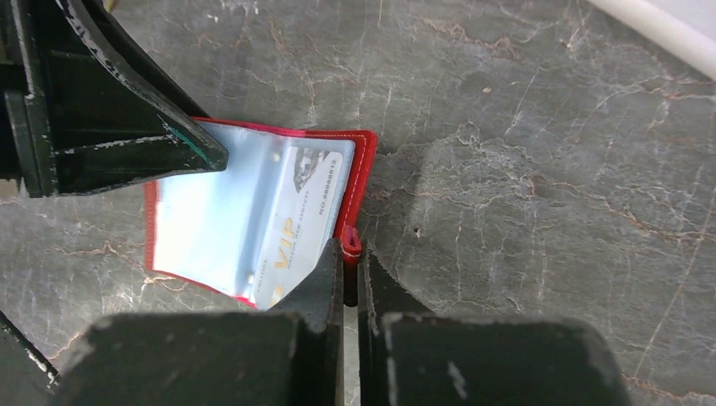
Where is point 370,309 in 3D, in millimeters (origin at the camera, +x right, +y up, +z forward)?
(3, -23, 79)

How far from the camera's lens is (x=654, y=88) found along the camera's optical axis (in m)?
0.148

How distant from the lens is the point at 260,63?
21.9cm

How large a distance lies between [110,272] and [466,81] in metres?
0.268

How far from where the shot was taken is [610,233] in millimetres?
152

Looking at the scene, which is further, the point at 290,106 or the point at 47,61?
the point at 290,106

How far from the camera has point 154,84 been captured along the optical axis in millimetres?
188

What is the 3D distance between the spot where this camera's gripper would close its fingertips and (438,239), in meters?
0.051

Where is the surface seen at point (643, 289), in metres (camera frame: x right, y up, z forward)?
(0.117, -0.035, 0.148)

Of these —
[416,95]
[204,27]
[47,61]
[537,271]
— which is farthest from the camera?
[204,27]

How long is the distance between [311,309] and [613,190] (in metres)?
0.142

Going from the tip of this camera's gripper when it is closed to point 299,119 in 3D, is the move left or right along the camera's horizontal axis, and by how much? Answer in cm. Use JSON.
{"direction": "left", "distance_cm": 3.1}

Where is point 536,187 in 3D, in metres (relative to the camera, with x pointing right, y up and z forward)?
(0.081, 0.008, 0.163)

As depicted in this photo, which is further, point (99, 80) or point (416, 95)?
point (416, 95)

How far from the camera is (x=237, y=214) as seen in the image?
0.671 feet

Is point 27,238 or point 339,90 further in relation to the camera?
point 27,238

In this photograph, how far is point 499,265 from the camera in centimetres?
16.8

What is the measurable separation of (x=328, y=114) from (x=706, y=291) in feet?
0.600

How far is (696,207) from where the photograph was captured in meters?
0.142

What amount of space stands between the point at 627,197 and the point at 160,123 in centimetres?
20.7

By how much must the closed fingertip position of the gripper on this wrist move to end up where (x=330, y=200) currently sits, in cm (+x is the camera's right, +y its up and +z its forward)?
(-1.1, 1.8, 2.3)

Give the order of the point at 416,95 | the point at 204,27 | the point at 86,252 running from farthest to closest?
1. the point at 86,252
2. the point at 204,27
3. the point at 416,95

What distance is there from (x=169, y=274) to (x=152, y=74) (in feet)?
0.395

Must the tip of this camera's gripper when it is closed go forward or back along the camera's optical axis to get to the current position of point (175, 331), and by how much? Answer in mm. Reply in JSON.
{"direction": "back", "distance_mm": 116}

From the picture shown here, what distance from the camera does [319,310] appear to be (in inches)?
3.05

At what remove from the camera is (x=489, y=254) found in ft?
0.555

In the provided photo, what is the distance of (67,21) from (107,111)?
1.39 inches
